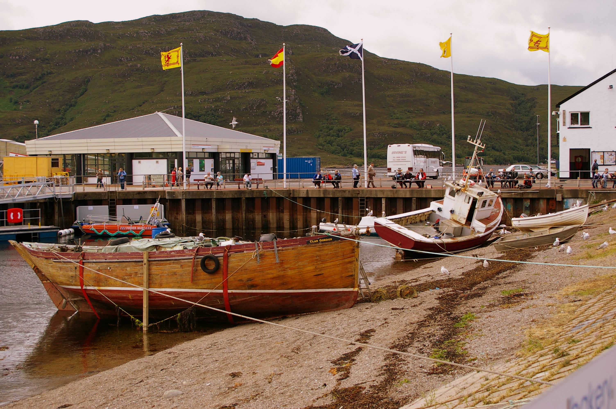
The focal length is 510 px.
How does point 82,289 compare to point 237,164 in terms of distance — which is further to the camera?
point 237,164

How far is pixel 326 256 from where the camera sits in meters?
13.5

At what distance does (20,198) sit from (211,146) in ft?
52.7

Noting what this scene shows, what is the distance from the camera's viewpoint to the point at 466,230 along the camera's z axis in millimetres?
24859

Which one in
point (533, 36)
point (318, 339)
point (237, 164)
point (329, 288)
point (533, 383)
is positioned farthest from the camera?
point (237, 164)

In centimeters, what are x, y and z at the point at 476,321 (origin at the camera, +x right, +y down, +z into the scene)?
(342, 238, 1036)

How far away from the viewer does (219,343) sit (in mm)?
12094

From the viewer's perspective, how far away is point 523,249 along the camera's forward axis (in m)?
20.4

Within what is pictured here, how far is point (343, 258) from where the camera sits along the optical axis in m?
13.7

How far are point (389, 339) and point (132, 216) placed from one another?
92.6 ft

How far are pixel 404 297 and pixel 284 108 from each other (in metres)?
27.0

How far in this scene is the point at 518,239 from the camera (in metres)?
20.8

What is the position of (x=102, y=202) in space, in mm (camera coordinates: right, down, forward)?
(-14417, -136, 35656)

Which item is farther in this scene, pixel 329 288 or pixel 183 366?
pixel 329 288

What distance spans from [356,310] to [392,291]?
8.12 ft

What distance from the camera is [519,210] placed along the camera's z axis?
31250 mm

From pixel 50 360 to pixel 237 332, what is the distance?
4455 mm

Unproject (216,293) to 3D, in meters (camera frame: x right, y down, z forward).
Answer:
(-2.43, 2.39, 13.61)

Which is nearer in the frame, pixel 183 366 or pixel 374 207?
pixel 183 366

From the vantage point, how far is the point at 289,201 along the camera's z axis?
1364 inches

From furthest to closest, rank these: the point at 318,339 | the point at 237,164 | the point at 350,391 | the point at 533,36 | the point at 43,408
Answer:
1. the point at 237,164
2. the point at 533,36
3. the point at 318,339
4. the point at 43,408
5. the point at 350,391

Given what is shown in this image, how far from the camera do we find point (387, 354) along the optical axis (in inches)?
360

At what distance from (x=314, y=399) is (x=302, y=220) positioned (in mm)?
26626
